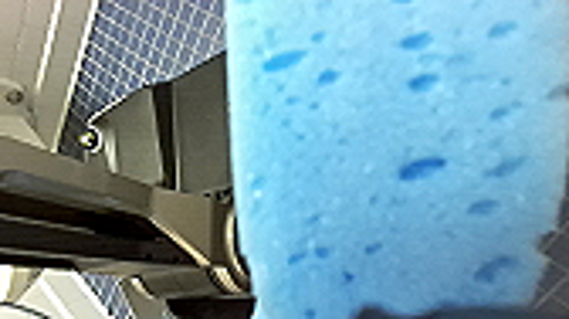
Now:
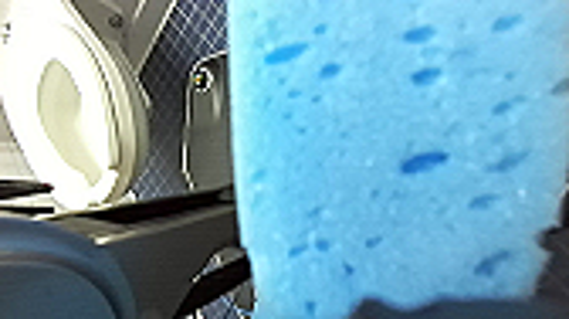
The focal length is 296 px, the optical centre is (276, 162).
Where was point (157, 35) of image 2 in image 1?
[68, 99]
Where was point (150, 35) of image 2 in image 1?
[61, 101]
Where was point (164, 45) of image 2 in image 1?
[76, 109]
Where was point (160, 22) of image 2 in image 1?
[69, 84]
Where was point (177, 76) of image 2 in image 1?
hidden
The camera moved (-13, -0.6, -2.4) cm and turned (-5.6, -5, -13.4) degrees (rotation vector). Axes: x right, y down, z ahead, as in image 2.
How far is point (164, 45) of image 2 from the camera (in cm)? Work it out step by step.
In image 1: (76, 109)
Lens distortion: small
Corrected for the turn = (76, 109) rotated by (5.6, 5, 13.4) degrees = (127, 41)
Disparity in x = 127 - 164 = -37 px
Pixels from centre = 127 - 276 = -149 px
Depth = (focal length * move right - pixels from centre * move ahead) / disparity = (296 * (-13) - (-149) * (-2.4)) / (-37) = (-3848 - 357.6) / (-37) = -4205.6 / (-37) = 113.7 cm
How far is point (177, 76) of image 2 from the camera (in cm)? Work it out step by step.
In image 1: hidden, so can't triangulate
Depth by eye ~ 108.7 cm
